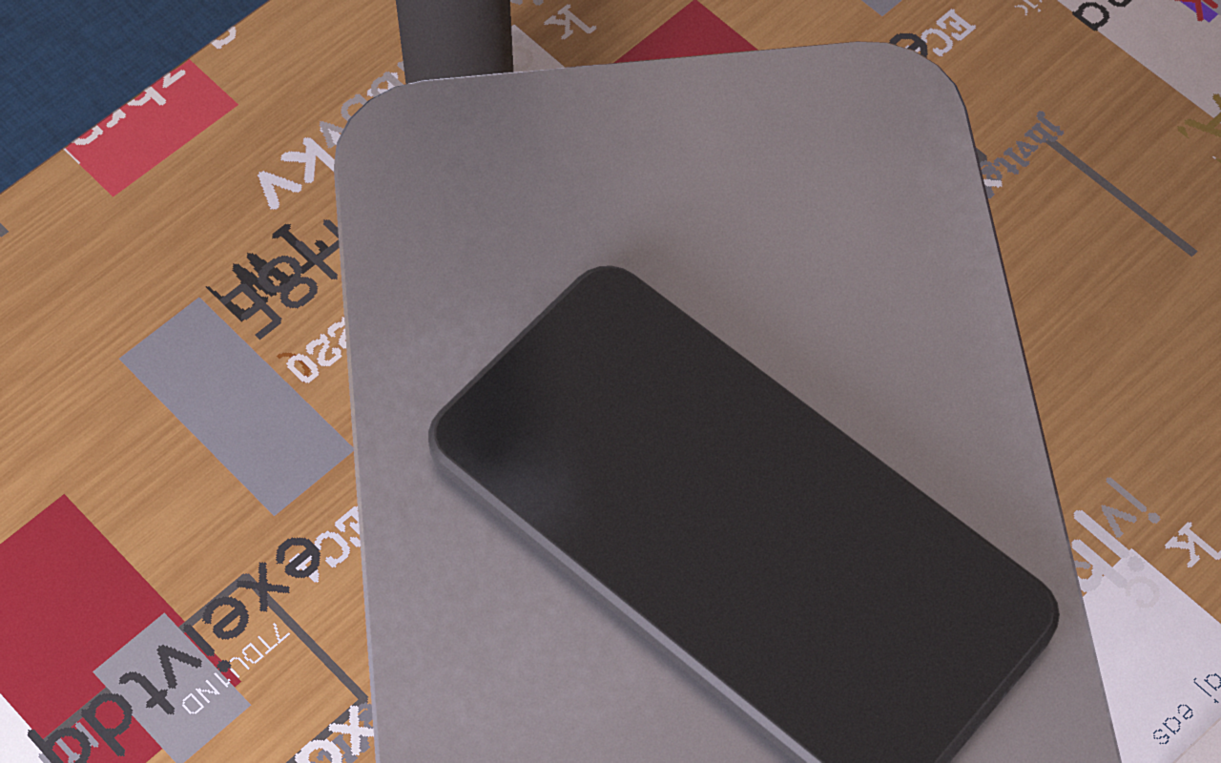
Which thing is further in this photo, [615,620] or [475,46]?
[475,46]

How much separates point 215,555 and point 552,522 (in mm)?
307

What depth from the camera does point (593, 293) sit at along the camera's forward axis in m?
0.544

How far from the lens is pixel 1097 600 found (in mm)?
787

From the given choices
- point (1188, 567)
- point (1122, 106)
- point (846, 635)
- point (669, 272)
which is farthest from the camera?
point (1122, 106)

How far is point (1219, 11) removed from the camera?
0.912 meters

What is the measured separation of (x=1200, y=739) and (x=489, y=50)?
334mm

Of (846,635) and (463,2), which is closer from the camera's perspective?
(846,635)

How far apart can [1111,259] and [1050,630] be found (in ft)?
1.241

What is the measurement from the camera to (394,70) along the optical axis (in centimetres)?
89.4

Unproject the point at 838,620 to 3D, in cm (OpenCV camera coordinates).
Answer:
(5.2, 5.4, 50.3)

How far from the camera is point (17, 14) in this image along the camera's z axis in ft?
5.734

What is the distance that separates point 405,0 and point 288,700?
0.801 ft

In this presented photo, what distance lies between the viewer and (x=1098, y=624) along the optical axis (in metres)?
0.782

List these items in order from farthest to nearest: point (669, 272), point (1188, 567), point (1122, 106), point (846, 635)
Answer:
point (1122, 106)
point (1188, 567)
point (669, 272)
point (846, 635)

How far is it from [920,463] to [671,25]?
1.355 feet

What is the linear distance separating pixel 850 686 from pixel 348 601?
324 millimetres

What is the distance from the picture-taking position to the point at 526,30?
2.967ft

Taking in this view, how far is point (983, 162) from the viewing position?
875mm

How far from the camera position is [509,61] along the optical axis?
0.788 meters

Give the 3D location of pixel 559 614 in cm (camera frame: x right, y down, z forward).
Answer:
(-1.2, 5.4, 51.2)

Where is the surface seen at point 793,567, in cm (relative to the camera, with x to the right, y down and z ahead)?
(4.2, 4.3, 50.9)
